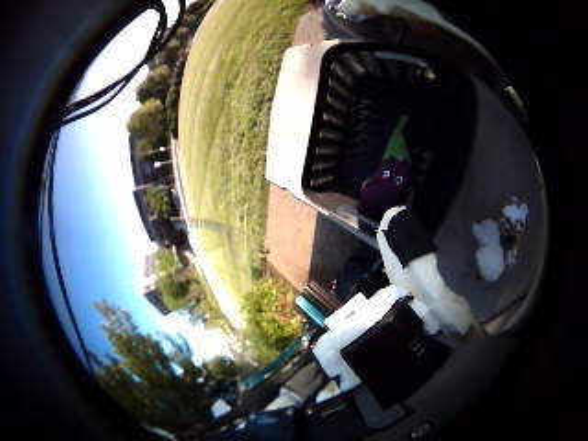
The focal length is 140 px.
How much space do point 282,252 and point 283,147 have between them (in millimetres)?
1465

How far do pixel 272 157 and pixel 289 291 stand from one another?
6.606 ft

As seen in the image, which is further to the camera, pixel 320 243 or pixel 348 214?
pixel 320 243

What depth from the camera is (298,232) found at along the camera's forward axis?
1.425 metres

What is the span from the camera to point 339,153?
0.357 m

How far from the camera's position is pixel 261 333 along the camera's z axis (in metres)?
1.503

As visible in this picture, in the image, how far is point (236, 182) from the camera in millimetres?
2035

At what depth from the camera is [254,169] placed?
5.192ft

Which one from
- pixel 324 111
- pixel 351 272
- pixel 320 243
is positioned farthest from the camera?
pixel 320 243

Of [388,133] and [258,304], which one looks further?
[258,304]

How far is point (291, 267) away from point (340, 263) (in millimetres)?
761

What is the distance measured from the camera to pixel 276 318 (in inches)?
64.55

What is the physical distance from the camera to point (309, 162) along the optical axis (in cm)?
30.3

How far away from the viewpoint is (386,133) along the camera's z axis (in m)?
0.258

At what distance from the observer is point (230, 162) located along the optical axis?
1.984 meters

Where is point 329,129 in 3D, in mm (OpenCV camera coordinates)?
(86, -205, 286)

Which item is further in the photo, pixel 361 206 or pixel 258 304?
pixel 258 304

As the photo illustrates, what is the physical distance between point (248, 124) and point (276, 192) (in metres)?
0.887

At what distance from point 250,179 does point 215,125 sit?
1.516 m

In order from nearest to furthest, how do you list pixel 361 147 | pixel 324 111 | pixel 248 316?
pixel 324 111
pixel 361 147
pixel 248 316

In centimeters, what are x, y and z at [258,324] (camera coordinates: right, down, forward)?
(-47.2, 145.7, 156.7)

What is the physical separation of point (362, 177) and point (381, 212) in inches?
4.20

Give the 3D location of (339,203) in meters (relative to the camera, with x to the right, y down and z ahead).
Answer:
(0.111, -0.034, 0.326)
